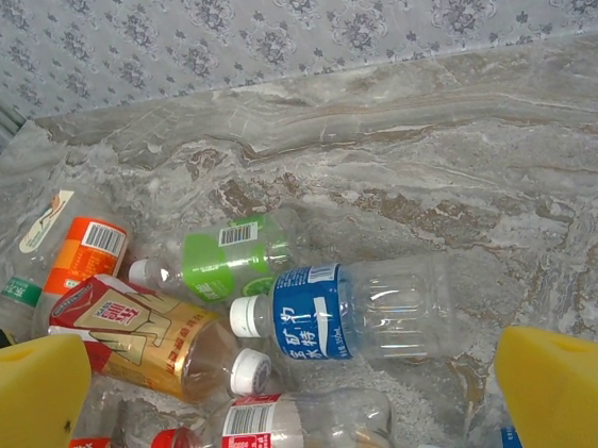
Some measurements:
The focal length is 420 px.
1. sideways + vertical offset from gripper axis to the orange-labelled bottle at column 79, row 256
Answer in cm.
19.2 left / 14.4 down
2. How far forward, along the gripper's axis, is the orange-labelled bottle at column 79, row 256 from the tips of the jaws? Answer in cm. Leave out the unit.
25.1
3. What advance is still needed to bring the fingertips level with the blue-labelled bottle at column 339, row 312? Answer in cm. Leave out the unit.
13.9
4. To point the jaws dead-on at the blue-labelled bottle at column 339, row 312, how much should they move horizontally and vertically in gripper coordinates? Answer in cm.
3.3 right / 11.1 down
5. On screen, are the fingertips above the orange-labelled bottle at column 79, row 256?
no
